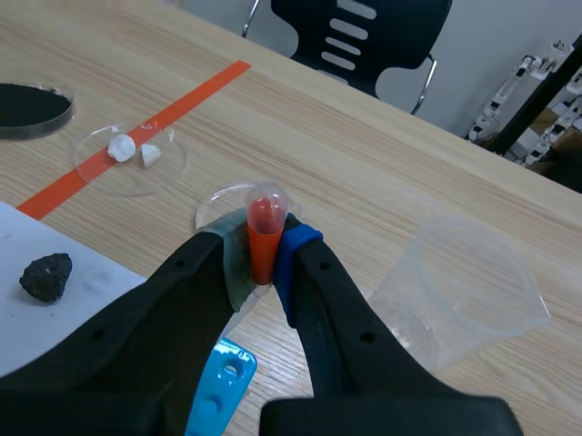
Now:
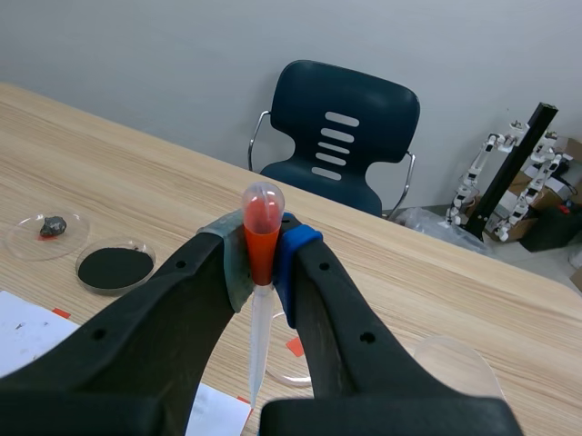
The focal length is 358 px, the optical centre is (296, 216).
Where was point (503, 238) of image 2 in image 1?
hidden
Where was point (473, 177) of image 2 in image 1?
[495, 107]
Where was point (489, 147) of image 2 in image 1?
[521, 71]
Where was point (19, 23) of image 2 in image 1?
out of view
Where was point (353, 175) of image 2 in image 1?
[361, 83]
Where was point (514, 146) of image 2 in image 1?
[550, 72]
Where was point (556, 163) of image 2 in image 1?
out of view
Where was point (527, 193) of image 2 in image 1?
[553, 131]
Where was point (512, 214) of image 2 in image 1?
[530, 153]
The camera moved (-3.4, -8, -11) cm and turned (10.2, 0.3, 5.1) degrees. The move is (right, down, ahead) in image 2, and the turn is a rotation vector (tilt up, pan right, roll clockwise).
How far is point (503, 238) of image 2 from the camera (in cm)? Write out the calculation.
Same point in image 1: hidden, so can't triangulate
Estimated depth: about 175.8 cm
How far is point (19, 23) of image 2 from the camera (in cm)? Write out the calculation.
Same point in image 1: out of view, so can't triangulate
Estimated depth: about 117.8 cm
